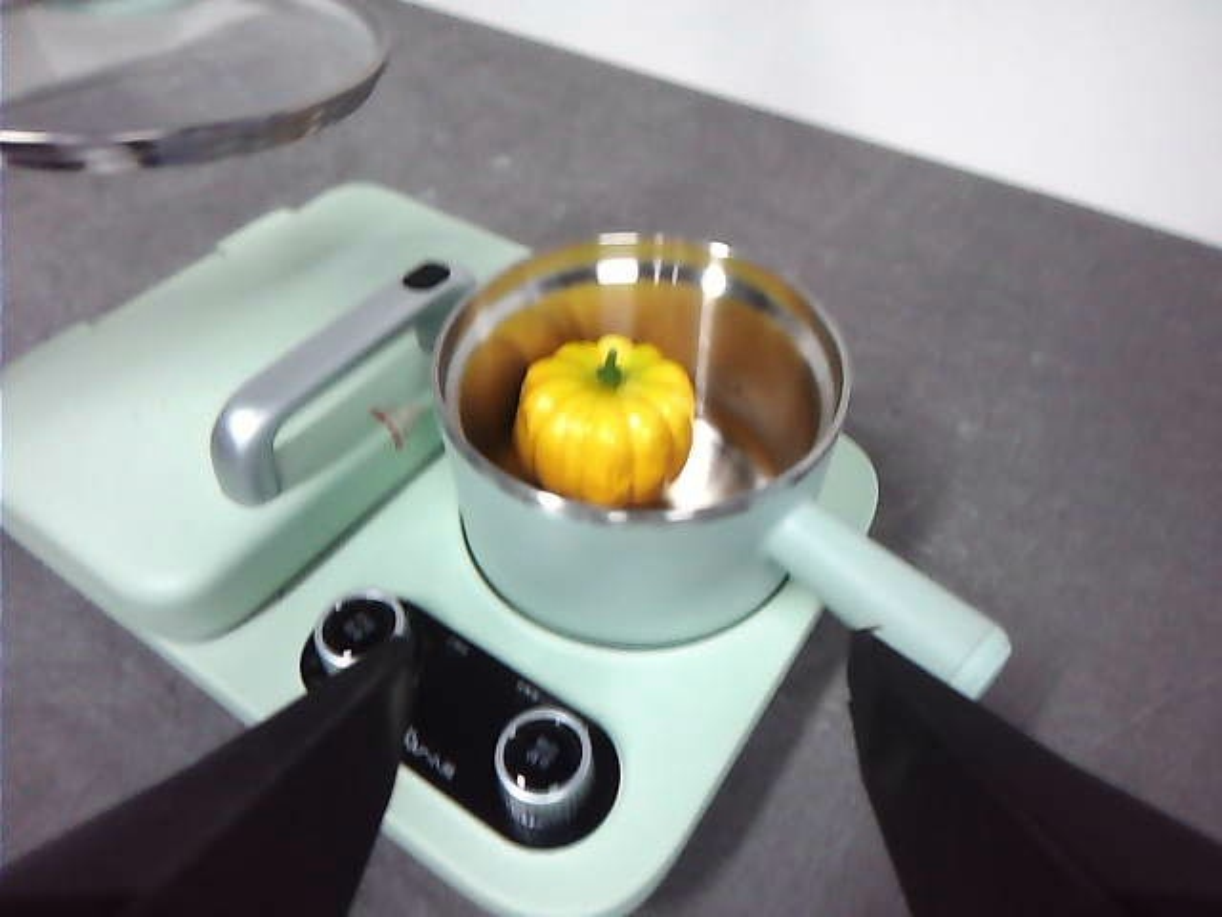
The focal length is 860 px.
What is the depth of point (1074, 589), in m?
0.42
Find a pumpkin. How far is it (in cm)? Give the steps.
Location: (602, 419)
Edge pixels: (519, 402), (692, 437)
Apparent size = √((692 - 519)² + (437 - 402)²) = 177 px
Real size ≈ 7.5 cm
Distance = focal length × real size / apparent size = 860 × 7.5 / 177 = 36.4 cm
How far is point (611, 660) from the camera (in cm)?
33.4
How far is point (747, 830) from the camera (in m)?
0.35
